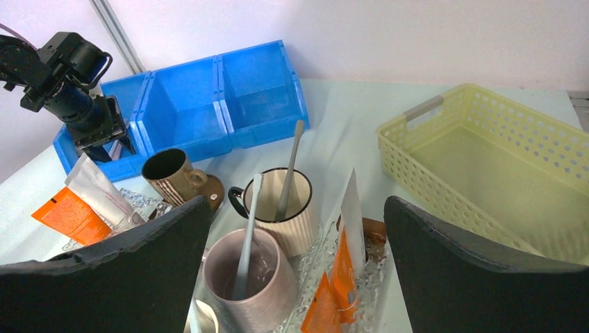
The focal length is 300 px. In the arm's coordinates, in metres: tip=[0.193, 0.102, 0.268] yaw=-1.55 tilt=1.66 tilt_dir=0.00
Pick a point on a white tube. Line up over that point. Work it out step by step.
White tube: pixel (97, 184)
Going straight down, the gripper lands at: (325, 296)
Error right in the picture ≈ -0.260 m
Error up in the picture ≈ 0.139 m
Picture right, in the arm's axes = (cos(yaw), sin(yaw)) = (cos(-1.55), sin(-1.55)) = (0.021, -1.000)
Picture up, in the arm's axes = (-sin(yaw), cos(yaw)) = (1.000, 0.021)
Move = error right * picture right + error up * picture up = -0.260 * (0.021, -1.000) + 0.139 * (1.000, 0.021) = (0.134, 0.263) m
Target = tip + move = (0.193, 0.102) + (0.134, 0.263) = (0.327, 0.365) m
Length of the move = sqrt(0.134^2 + 0.263^2) = 0.295 m
Already lined up (within 0.02 m)? 0.295 >= 0.02, so no
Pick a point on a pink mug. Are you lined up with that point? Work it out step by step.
Pink mug: pixel (272, 305)
Going straight down, the gripper lands at: (325, 296)
Error right in the picture ≈ -0.065 m
Error up in the picture ≈ 0.026 m (as if seen from straight overhead; perspective puts the point's pixel below the landing spot)
Picture right, in the arm's axes = (cos(yaw), sin(yaw)) = (cos(-1.55), sin(-1.55)) = (0.021, -1.000)
Picture up, in the arm's axes = (-sin(yaw), cos(yaw)) = (1.000, 0.021)
Move = error right * picture right + error up * picture up = -0.065 * (0.021, -1.000) + 0.026 * (1.000, 0.021) = (0.025, 0.066) m
Target = tip + move = (0.193, 0.102) + (0.025, 0.066) = (0.218, 0.168) m
Length of the move = sqrt(0.025^2 + 0.066^2) = 0.071 m
Lined up (within 0.02 m)? 0.071 >= 0.02, so no
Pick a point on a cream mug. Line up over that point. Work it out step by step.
Cream mug: pixel (286, 234)
Going straight down, the gripper lands at: (325, 296)
Error right in the picture ≈ -0.050 m
Error up in the picture ≈ 0.106 m
Picture right, in the arm's axes = (cos(yaw), sin(yaw)) = (cos(-1.55), sin(-1.55)) = (0.021, -1.000)
Picture up, in the arm's axes = (-sin(yaw), cos(yaw)) = (1.000, 0.021)
Move = error right * picture right + error up * picture up = -0.050 * (0.021, -1.000) + 0.106 * (1.000, 0.021) = (0.105, 0.052) m
Target = tip + move = (0.193, 0.102) + (0.105, 0.052) = (0.298, 0.154) m
Length of the move = sqrt(0.105^2 + 0.052^2) = 0.117 m
Already lined up (within 0.02 m)? 0.117 >= 0.02, so no
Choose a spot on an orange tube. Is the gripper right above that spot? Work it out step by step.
Orange tube: pixel (70, 215)
Going straight down, the gripper lands at: (325, 296)
Error right in the picture ≈ -0.277 m
Error up in the picture ≈ 0.100 m
Picture right, in the arm's axes = (cos(yaw), sin(yaw)) = (cos(-1.55), sin(-1.55)) = (0.021, -1.000)
Picture up, in the arm's axes = (-sin(yaw), cos(yaw)) = (1.000, 0.021)
Move = error right * picture right + error up * picture up = -0.277 * (0.021, -1.000) + 0.100 * (1.000, 0.021) = (0.094, 0.279) m
Target = tip + move = (0.193, 0.102) + (0.094, 0.279) = (0.287, 0.381) m
Length of the move = sqrt(0.094^2 + 0.279^2) = 0.294 m
Lined up (within 0.02 m)? 0.294 >= 0.02, so no
